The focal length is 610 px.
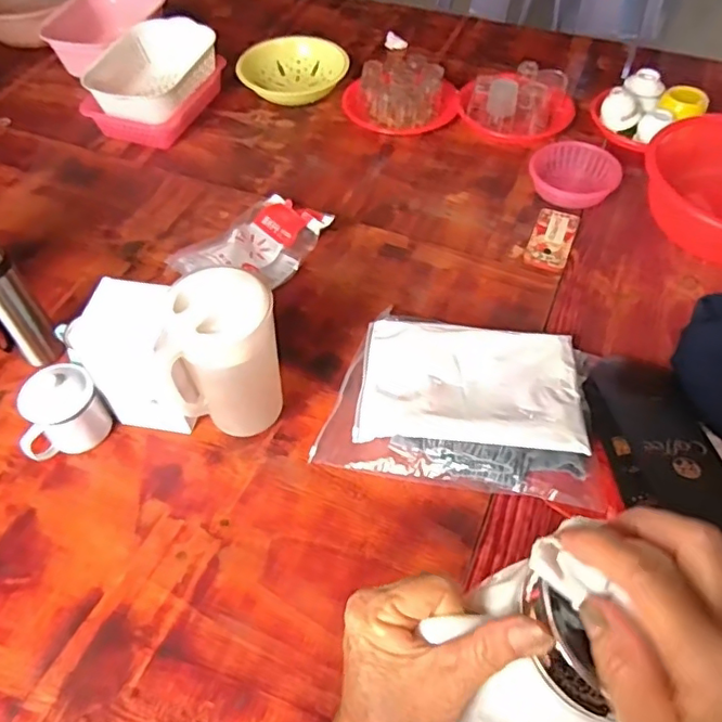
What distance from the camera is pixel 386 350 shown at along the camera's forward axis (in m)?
0.937

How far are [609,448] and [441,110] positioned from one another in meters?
0.899

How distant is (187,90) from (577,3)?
1369mm

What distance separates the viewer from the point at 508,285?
41.57 inches

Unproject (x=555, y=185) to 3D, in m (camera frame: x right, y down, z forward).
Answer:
(0.384, -0.345, 1.205)

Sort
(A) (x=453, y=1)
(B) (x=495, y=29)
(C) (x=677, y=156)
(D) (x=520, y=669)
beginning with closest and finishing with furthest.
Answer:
(D) (x=520, y=669)
(C) (x=677, y=156)
(B) (x=495, y=29)
(A) (x=453, y=1)

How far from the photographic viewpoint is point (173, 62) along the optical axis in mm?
1430

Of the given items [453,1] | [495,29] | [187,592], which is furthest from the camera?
[453,1]

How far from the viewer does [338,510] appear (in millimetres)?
807

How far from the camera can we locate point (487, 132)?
1356 millimetres

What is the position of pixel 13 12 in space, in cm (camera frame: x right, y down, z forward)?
(-93.6, -93.8, 164.5)

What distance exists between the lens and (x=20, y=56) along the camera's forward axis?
5.288 feet

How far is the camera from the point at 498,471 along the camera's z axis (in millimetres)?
799

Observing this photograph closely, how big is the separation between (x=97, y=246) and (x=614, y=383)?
917 millimetres

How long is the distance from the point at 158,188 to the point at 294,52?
0.541 meters

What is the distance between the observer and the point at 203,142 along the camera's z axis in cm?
135.5

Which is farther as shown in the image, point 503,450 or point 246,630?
point 503,450

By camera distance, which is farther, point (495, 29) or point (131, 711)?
point (495, 29)

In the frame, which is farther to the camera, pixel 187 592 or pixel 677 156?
pixel 677 156

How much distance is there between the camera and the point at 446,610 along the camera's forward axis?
28.9cm

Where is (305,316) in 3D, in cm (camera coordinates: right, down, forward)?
(-9.2, -7.4, 100.8)

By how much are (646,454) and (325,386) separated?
1.464 feet

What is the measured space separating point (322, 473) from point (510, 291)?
46.0cm
